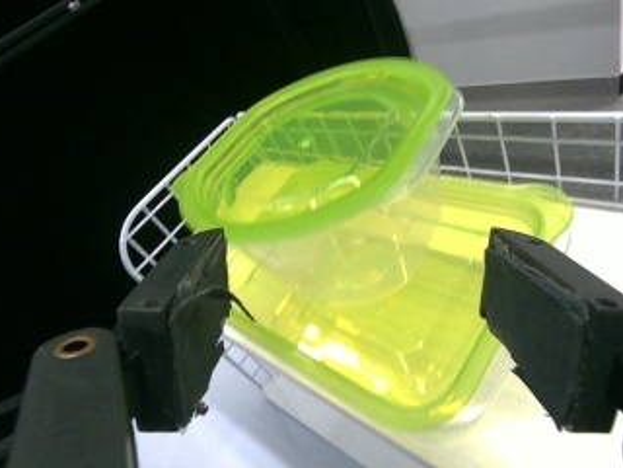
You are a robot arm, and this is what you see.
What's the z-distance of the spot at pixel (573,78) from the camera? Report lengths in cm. approx. 145.4 centimeters
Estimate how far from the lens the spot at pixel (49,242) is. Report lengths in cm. approx. 104.4 centimeters
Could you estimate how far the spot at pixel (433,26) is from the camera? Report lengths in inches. approx. 63.4 inches
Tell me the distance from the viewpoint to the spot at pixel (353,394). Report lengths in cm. approx. 14.2 centimeters
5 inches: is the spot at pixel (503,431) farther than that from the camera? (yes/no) yes
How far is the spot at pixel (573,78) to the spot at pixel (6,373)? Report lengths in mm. approx. 1931 millimeters
